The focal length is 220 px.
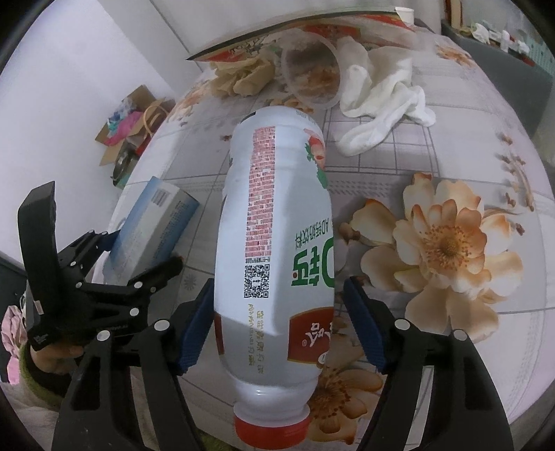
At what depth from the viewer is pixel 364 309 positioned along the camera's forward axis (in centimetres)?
8.2

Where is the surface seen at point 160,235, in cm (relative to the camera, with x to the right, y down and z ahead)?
(-9.5, 0.8, 15.7)

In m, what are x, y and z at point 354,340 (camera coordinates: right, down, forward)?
(0.037, 0.055, 0.088)

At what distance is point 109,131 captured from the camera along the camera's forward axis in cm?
93.6

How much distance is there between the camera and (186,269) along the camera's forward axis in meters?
0.147

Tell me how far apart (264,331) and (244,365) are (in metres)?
0.018

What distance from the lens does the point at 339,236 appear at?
11.5cm

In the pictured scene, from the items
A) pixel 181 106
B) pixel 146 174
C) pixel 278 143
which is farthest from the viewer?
pixel 181 106

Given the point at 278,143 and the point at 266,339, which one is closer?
the point at 266,339

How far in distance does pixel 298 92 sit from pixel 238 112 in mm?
71

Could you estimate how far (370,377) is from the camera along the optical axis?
7.7cm

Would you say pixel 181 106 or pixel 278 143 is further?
pixel 181 106

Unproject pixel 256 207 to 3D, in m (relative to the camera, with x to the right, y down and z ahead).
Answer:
(-0.009, -0.008, 0.093)

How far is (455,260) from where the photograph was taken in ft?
0.268

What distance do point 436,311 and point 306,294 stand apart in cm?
6.7

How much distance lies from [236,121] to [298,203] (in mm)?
164

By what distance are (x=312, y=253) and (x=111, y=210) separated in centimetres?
166.5

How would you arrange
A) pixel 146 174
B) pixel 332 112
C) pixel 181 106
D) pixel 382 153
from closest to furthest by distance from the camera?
pixel 382 153 < pixel 332 112 < pixel 146 174 < pixel 181 106

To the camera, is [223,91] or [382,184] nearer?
[382,184]

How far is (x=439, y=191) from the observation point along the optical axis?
0.099m

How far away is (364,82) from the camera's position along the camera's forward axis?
0.461 feet

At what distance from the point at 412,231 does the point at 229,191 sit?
98 millimetres

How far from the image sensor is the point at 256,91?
22.6cm
